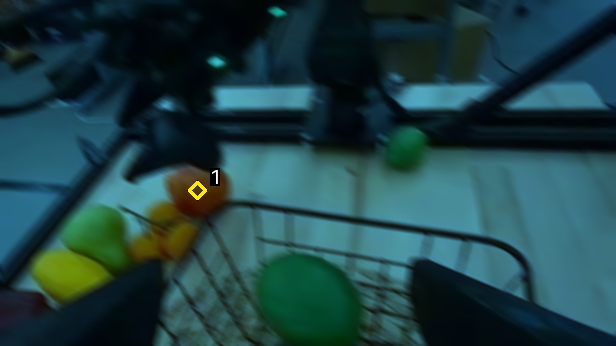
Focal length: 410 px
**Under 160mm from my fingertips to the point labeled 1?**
No

